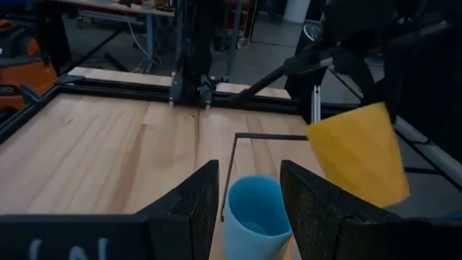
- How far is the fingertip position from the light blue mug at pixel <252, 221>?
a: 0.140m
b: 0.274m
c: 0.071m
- b
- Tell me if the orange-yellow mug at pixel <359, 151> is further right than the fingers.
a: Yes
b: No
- a
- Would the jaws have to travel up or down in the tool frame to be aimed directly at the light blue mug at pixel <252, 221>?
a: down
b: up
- a
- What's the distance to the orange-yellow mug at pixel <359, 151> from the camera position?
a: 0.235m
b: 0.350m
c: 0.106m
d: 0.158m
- a
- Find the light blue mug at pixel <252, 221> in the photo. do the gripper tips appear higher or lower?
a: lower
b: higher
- b
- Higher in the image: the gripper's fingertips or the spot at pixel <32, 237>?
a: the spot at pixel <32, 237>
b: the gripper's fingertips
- b
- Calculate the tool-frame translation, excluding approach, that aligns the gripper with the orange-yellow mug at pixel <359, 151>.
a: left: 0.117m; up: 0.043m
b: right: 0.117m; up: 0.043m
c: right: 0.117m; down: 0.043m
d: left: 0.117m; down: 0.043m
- c
